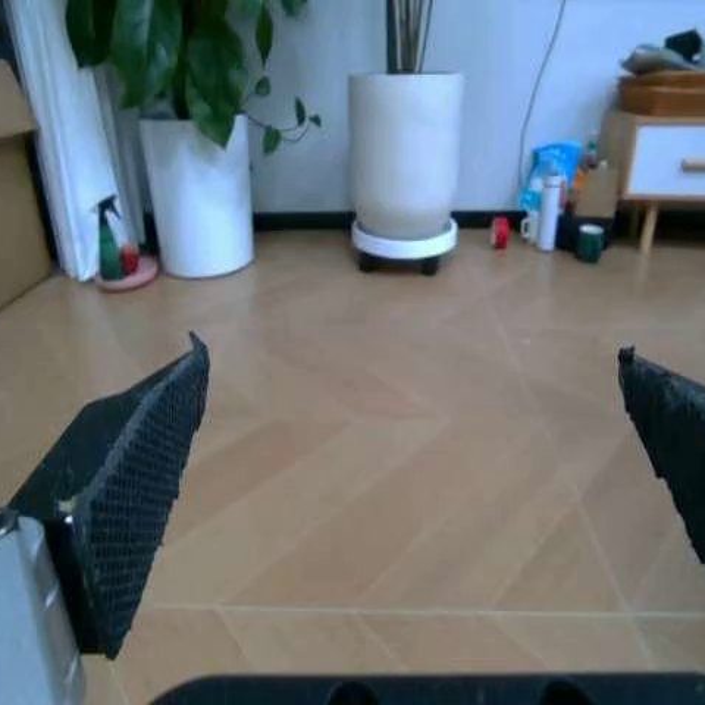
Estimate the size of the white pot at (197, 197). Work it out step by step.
Actual size ≈ 33.8 cm
Edges: (152, 200), (250, 195)
Apparent size = √((250 - 152)² + (200 - 195)²) = 98 px
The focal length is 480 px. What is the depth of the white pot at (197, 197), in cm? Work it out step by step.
Depth = focal length × actual size / apparent size = 480 × 33.8 / 98 = 165.6 cm
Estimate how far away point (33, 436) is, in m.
1.023
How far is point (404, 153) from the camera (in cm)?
154.6
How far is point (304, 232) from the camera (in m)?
2.135
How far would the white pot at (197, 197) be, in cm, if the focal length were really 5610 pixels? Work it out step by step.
Depth = focal length × actual size / apparent size = 5610 × 33.8 / 98 = 1934.9 cm
